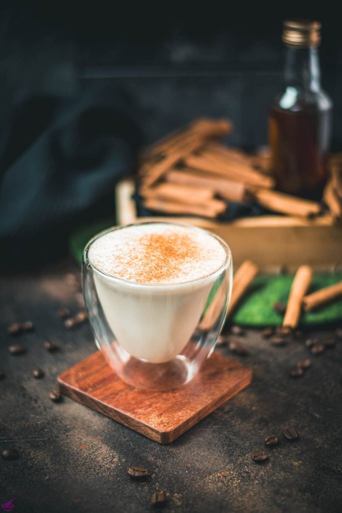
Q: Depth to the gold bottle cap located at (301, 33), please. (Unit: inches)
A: about 27.1 in
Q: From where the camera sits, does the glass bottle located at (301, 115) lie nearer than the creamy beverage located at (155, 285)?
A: no
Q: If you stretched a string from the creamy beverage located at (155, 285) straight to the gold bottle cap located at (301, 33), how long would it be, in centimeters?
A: about 25.9 cm
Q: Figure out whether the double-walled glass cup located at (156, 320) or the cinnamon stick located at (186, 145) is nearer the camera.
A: the double-walled glass cup
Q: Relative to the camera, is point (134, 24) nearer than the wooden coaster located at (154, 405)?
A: no
